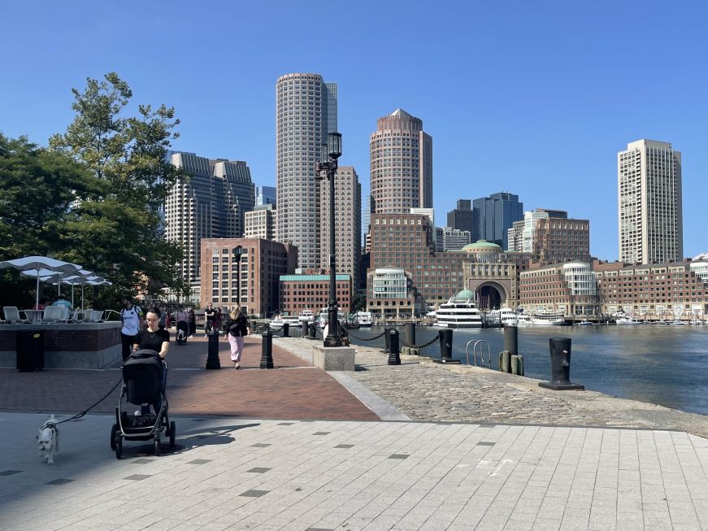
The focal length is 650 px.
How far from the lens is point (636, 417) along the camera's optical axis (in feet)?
36.4

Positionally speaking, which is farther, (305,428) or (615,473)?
(305,428)

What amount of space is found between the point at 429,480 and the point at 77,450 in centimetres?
495

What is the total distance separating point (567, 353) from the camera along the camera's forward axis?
15.1 meters

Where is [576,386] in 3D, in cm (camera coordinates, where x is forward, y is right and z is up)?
(1519, 519, -282)

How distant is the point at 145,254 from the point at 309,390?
25.0m

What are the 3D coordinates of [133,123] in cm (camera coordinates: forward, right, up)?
(4300, -1453, 938)

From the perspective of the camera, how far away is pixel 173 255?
41.5 meters

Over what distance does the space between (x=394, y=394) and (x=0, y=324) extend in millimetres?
13285

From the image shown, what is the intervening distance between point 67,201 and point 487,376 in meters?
25.5

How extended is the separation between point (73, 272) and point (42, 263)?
48.1 inches

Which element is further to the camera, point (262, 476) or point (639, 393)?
point (639, 393)

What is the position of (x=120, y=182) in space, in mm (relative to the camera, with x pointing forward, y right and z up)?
(41375, -14803, 5261)

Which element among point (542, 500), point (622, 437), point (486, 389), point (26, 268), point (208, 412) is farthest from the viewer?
point (26, 268)

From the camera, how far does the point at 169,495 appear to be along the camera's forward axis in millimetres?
6609

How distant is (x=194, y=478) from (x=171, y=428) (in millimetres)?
1588

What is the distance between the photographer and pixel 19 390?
583 inches

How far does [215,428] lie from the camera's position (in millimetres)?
10336

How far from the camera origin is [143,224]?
3756 centimetres

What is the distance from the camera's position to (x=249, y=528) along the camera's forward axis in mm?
5578

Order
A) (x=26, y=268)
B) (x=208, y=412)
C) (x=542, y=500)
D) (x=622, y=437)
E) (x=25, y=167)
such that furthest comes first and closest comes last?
(x=25, y=167) → (x=26, y=268) → (x=208, y=412) → (x=622, y=437) → (x=542, y=500)

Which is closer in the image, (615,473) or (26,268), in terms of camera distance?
(615,473)

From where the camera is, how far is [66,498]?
259 inches
